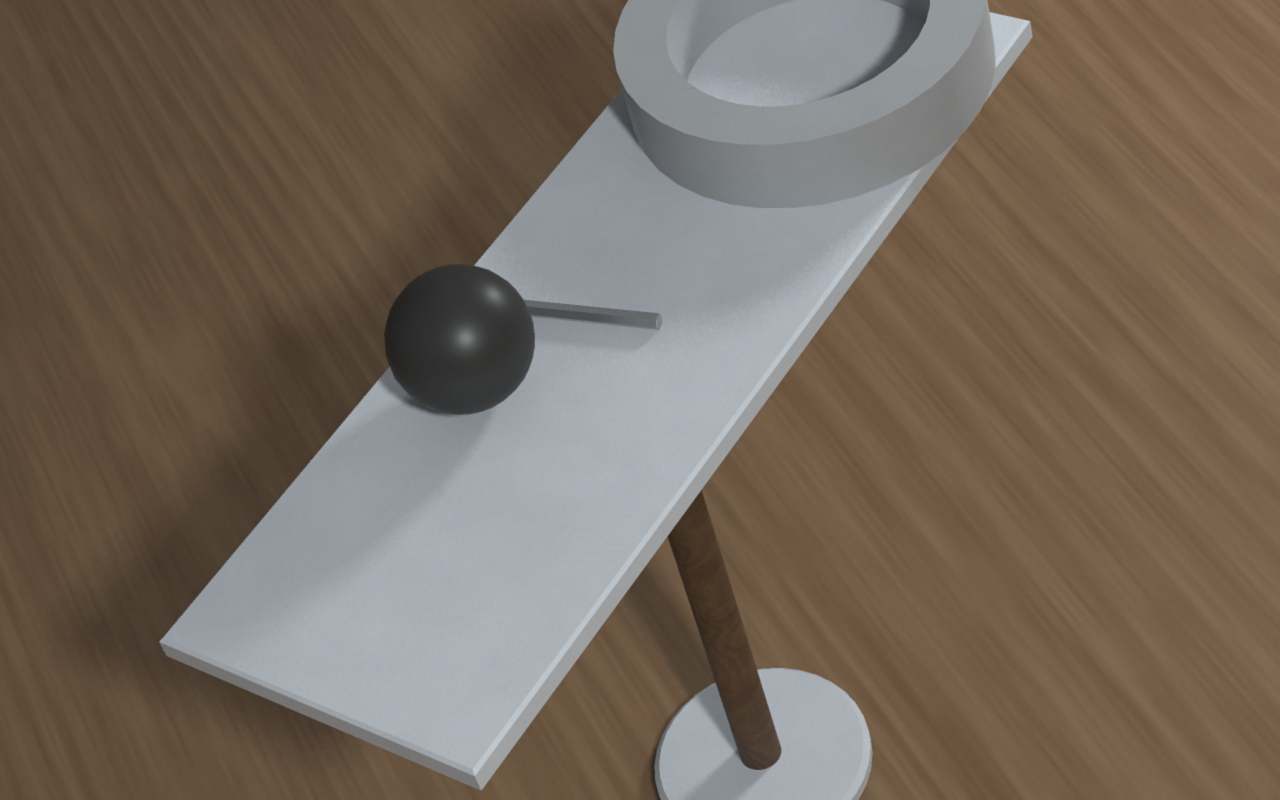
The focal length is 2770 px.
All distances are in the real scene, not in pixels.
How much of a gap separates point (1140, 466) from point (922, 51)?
0.815 feet

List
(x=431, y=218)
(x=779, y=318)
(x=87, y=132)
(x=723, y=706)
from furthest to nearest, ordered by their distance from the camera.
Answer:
(x=87, y=132) > (x=431, y=218) > (x=723, y=706) > (x=779, y=318)

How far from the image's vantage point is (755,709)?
876 millimetres

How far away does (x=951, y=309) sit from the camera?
103.1 cm

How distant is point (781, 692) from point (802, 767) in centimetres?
3.2

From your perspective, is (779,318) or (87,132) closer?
(779,318)

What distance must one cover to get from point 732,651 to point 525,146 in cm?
35.5

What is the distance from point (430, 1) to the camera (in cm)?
123.0

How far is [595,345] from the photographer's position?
29.45 inches

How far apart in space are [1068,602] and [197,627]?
0.336 metres

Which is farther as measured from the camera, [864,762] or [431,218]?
[431,218]

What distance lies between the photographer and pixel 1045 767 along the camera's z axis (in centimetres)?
88.4

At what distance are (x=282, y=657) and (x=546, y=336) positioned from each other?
0.392 ft

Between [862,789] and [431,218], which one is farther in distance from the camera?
[431,218]

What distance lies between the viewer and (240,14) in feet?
4.116

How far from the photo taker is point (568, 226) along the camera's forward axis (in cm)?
78.3

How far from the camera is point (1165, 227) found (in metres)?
1.036

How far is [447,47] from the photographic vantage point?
47.43 inches

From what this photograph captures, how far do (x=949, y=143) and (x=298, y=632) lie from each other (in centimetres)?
22.7

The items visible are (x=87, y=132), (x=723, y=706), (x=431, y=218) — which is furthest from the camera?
(x=87, y=132)

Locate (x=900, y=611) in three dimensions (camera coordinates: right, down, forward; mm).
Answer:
(88, 72, 940)

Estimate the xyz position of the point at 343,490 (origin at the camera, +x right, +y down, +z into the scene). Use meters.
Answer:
(-0.078, 0.024, 0.732)

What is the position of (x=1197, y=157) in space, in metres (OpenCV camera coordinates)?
(0.213, -0.093, 1.057)
